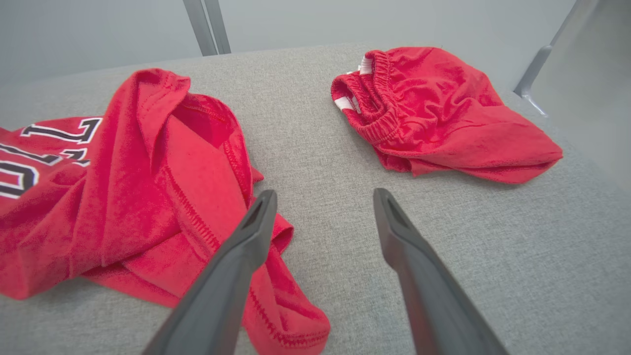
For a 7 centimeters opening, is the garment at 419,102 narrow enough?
No
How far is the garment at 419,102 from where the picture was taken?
Approximately 8.8 inches
